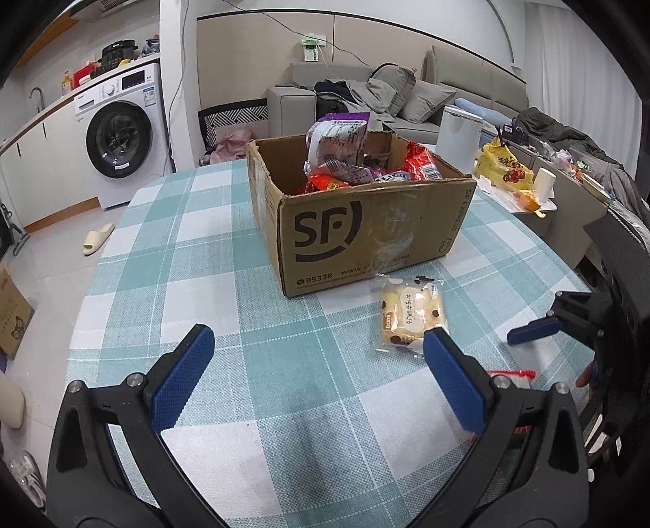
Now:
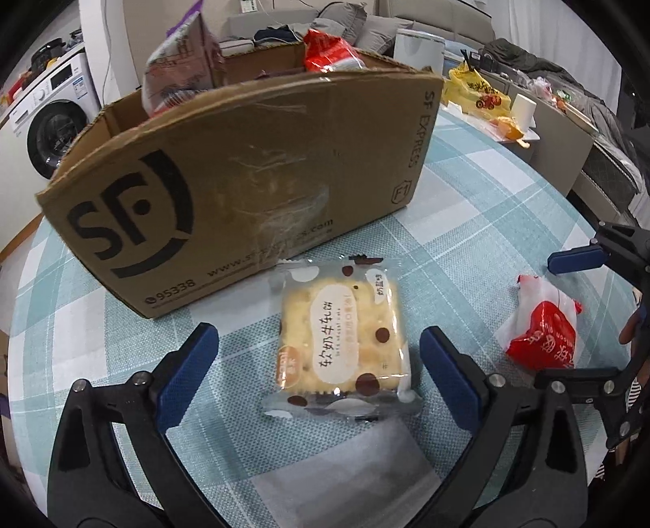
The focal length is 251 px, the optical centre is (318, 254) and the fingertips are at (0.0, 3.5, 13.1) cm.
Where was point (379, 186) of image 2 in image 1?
[435, 240]
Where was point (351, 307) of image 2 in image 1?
[419, 299]
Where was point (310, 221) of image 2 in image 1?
[399, 253]
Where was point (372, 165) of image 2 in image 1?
[434, 228]
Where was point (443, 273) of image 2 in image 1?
[466, 294]
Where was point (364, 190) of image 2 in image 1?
[428, 241]
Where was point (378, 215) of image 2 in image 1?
[430, 257]
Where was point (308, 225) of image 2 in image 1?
[398, 255]
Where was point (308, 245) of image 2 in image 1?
[393, 268]
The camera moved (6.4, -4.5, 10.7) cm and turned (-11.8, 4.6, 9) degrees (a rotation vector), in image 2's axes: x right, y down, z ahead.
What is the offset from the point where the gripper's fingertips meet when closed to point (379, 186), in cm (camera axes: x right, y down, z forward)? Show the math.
Same point in image 1: (435, 240)
Lens distortion: too large to triangulate
Estimated depth ≈ 15.5 cm
Right of the camera ≈ 4.0 cm
Down from the camera ≈ -4.4 cm
Offset = (right, down, depth) - fingertips = (4.0, -4.4, 15.5) - (0.0, 3.5, 13.1) = (4.0, -7.9, 2.4) cm
Between the fingers? no
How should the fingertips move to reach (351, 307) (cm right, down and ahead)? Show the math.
Same point in image 1: (419, 299)
Lens distortion: small
Without the rotation = (419, 299) rotated by (11.8, -4.6, -9) degrees = (397, 232)
Parallax in y = 232 - 307 = -75 px
Pixels from centre = 232 - 254 = -22 px
Depth = (focal length · move down - pixels from centre · move ahead) / parallax = (251 · (-4.5) - (-22) · 10.7) / (-75) = (-1129.5 - (-235.4)) / (-75) = -894.1 / (-75) = 11.9 cm
Right of the camera = (x - centre x) · depth / focal length = (351 - 318) · 11.9 / 251 = 1.6 cm
Down from the camera = (y - centre y) · depth / focal length = (307 - 254) · 11.9 / 251 = 2.5 cm
Offset = (right, down, depth) - fingertips = (1.6, 2.5, 11.9) - (0.0, 3.5, 13.1) = (1.6, -1.0, -1.2) cm
Between the fingers? maybe
